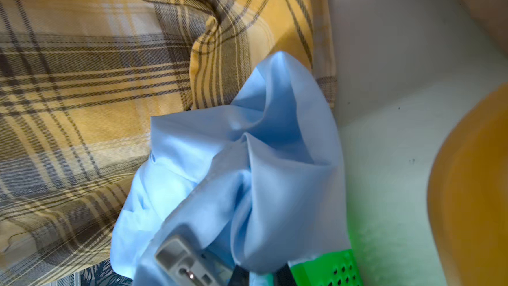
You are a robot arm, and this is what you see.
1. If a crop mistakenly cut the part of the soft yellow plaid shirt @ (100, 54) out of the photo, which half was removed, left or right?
left
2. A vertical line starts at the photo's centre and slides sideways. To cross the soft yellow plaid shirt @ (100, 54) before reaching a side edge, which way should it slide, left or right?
left
